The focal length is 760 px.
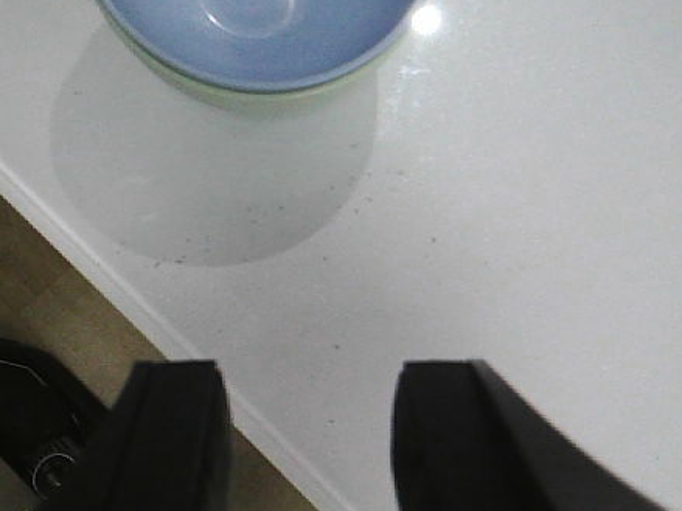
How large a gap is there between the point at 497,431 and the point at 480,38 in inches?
11.54

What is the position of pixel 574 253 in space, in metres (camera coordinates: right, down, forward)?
(0.098, -0.001, 0.333)

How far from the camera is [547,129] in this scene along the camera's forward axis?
0.345 m

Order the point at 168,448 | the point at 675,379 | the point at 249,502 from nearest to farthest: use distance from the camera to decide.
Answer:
the point at 168,448 < the point at 675,379 < the point at 249,502

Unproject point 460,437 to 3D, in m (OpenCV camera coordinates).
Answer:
(0.014, 0.021, 0.092)

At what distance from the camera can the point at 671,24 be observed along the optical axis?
36.5cm

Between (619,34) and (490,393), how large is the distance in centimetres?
31.1

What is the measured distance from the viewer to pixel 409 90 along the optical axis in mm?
344

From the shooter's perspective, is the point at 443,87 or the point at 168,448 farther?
the point at 443,87

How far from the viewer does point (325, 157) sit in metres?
0.332

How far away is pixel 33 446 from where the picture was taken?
921 mm

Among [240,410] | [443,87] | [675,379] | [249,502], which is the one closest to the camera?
[240,410]

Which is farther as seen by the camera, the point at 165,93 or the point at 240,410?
the point at 165,93

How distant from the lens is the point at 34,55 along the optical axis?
0.330 metres

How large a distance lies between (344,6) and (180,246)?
12.5 cm

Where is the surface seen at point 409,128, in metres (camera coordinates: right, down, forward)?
(0.030, -0.057, 0.339)

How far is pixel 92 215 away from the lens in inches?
12.45

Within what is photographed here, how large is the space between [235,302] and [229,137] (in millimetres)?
73

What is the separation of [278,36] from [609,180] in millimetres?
158

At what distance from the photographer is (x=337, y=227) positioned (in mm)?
325

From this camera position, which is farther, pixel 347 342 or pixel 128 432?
pixel 347 342

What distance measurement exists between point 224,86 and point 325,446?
0.144 m

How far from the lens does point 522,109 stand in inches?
13.65
